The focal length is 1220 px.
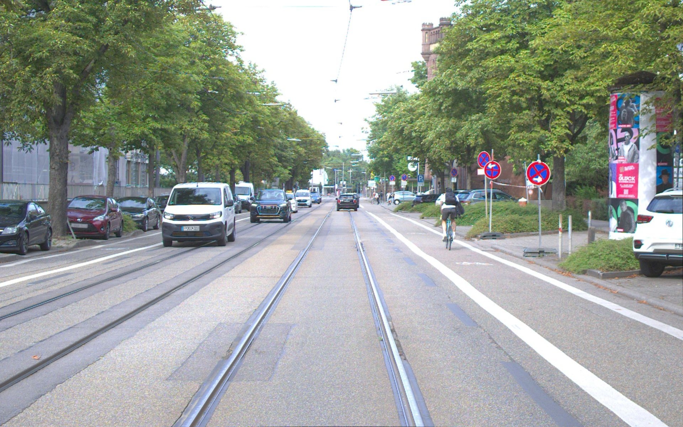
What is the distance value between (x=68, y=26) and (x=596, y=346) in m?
24.8

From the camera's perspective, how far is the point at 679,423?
8249mm

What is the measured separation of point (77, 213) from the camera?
3783 cm

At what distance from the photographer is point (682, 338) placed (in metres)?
13.2

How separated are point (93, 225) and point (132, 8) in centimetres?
955

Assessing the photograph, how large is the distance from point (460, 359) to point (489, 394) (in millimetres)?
1825

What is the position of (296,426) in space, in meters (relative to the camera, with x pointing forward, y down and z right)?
(7.89, 1.39, -0.28)

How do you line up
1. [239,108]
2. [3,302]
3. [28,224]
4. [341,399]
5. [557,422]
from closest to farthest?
[557,422] < [341,399] < [3,302] < [28,224] < [239,108]

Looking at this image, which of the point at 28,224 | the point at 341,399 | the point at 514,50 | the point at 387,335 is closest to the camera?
the point at 341,399

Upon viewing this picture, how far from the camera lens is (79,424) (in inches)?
312

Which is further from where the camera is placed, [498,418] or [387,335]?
[387,335]

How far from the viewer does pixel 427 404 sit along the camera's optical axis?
347 inches

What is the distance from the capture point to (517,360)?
36.8 ft

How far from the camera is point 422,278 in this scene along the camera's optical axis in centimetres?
2168

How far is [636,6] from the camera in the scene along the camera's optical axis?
26.1 m

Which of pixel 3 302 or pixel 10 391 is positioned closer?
pixel 10 391

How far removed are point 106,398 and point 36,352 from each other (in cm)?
267

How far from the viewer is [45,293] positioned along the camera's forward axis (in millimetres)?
18007

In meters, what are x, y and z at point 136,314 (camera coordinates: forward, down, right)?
(15.03, 1.29, -2.50)

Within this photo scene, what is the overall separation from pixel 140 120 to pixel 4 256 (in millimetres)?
21946

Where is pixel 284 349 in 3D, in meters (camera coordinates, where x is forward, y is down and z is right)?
(11.64, 1.33, -0.52)

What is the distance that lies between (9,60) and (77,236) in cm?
657

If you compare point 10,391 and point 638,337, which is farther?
point 638,337
